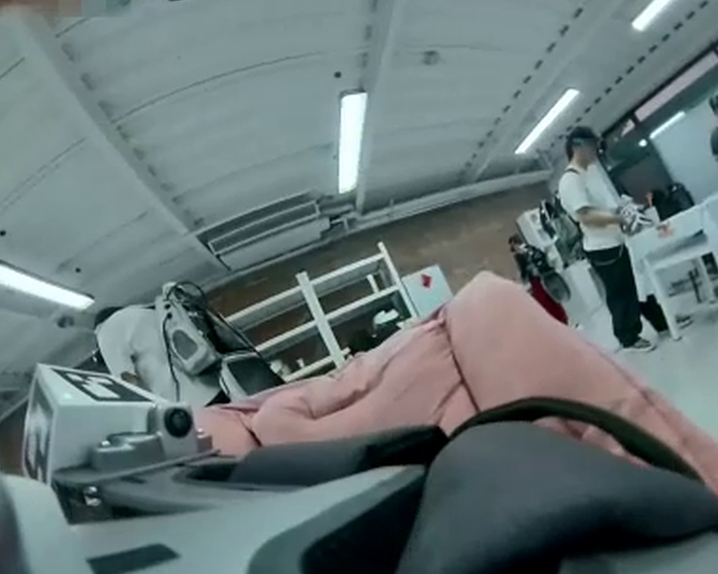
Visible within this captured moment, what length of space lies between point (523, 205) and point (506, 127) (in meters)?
1.64

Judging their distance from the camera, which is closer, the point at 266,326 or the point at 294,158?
the point at 294,158

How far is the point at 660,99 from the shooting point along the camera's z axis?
228.5cm

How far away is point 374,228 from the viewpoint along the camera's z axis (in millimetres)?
4153

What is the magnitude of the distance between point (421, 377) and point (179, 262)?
3.81m

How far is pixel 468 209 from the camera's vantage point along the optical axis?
167.99 inches

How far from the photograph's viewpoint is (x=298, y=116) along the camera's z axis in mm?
2369

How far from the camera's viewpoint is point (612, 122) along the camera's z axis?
3.09 m

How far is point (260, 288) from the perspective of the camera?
3876 millimetres

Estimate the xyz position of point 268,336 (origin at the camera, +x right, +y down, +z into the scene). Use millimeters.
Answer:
(-1156, 597, 3659)

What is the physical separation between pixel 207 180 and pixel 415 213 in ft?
8.73

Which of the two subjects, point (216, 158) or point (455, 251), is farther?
point (455, 251)

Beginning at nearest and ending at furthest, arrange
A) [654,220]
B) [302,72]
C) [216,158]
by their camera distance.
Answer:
[654,220]
[302,72]
[216,158]

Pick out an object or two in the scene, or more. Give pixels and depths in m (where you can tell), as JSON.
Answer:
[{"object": "dark shoulder strap", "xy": [485, 546]}, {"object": "hall", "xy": [603, 245], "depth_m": 1.378}]

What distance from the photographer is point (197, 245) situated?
120.37 inches

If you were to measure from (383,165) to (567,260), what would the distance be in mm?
3111

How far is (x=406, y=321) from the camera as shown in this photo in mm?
3174

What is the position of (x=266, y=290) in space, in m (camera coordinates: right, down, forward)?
(-1.219, 0.038, 3.868)
